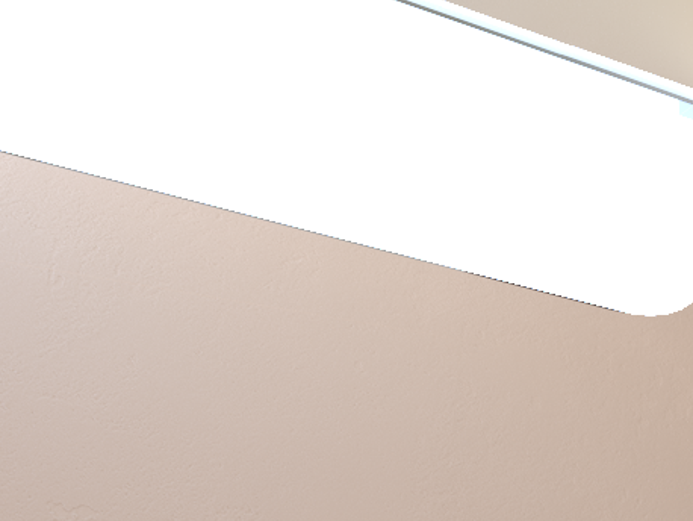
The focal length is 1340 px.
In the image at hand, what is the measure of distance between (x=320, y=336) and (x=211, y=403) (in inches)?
9.0

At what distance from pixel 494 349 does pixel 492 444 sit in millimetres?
179

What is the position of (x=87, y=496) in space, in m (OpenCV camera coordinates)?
(-0.37, 0.33, 1.94)

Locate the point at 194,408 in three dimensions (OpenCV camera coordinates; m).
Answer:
(-0.23, 0.22, 2.07)

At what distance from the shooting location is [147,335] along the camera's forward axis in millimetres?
2084

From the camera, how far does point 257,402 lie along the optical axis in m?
2.11

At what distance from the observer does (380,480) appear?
84.5 inches

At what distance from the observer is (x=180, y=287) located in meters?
2.14

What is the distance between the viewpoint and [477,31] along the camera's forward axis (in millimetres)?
2722

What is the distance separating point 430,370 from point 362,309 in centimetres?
16

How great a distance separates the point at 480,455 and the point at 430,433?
0.32ft

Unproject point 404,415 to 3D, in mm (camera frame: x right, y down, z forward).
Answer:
(97, 256, 2215)

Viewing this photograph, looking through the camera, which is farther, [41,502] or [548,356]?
[548,356]

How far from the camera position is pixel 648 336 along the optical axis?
8.26 ft

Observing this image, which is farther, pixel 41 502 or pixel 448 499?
pixel 448 499

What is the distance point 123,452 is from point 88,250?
0.32 metres

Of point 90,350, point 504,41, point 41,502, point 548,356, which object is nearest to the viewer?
point 41,502

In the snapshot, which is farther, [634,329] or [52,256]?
[634,329]

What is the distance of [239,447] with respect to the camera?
81.5 inches

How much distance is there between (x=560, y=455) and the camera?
2.31 m

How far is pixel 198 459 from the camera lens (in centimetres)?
203

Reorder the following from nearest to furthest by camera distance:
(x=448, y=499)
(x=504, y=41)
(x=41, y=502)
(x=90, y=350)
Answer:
(x=41, y=502)
(x=90, y=350)
(x=448, y=499)
(x=504, y=41)

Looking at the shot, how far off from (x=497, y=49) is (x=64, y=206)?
105cm
